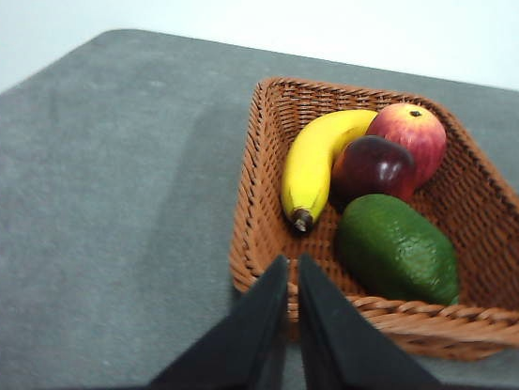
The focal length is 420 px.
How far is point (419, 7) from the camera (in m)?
0.673
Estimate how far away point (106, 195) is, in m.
0.328
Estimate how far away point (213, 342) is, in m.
0.079
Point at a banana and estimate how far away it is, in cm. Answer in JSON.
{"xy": [322, 138], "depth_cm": 35.8}
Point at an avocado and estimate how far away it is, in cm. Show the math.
Location: (391, 249)
Edge pixels: (335, 240), (455, 254)
Apparent span = sqrt((455 - 335)^2 + (254 - 240)^2) = 121 px
Real span: about 7.2 cm
Depth = focal length * real span / apparent span = 420 * 7.2 / 121 = 25.0 cm
